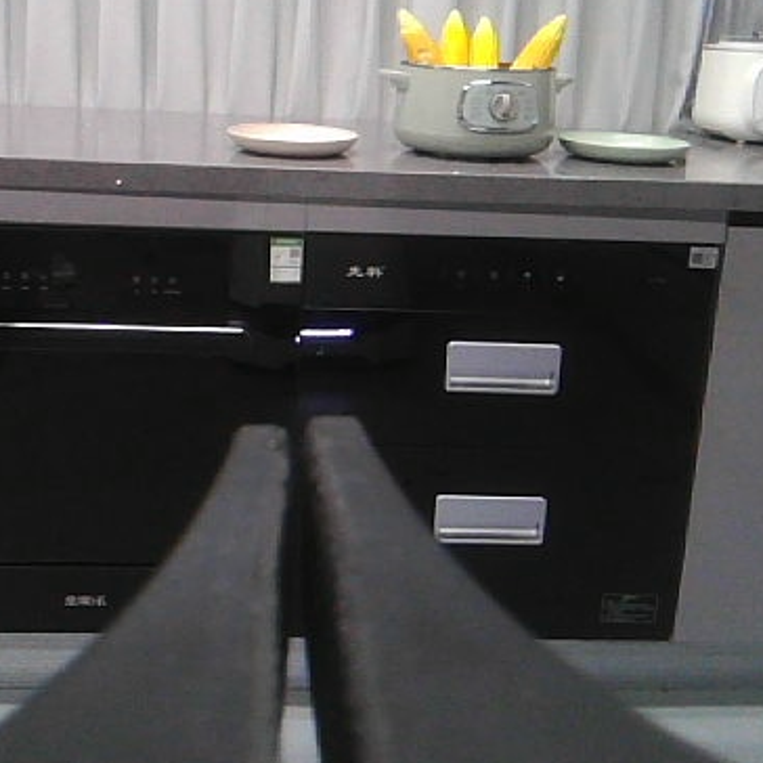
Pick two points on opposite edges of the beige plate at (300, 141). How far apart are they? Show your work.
Physical span: about 17.5 cm
Edges: (229, 137), (352, 144)
Apparent span = sqrt((352 - 229)^2 + (144 - 137)^2) = 123 px
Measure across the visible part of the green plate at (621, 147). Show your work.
Physical span: about 17.5 cm
Edges: (562, 144), (685, 151)
Apparent span = sqrt((685 - 562)^2 + (151 - 144)^2) = 123 px
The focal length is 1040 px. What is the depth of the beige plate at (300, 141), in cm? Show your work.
Depth = focal length * physical span / apparent span = 1040 * 17.5 / 123 = 148.0 cm
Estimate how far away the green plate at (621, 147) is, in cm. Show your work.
Depth = focal length * physical span / apparent span = 1040 * 17.5 / 123 = 148.0 cm
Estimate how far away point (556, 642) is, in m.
1.564
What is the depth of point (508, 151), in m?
1.484
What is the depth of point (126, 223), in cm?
138.2
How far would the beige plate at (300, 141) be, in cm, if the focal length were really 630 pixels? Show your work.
Depth = focal length * physical span / apparent span = 630 * 17.5 / 123 = 89.6 cm
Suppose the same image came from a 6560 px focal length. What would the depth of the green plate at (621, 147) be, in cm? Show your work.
Depth = focal length * physical span / apparent span = 6560 * 17.5 / 123 = 933.3 cm
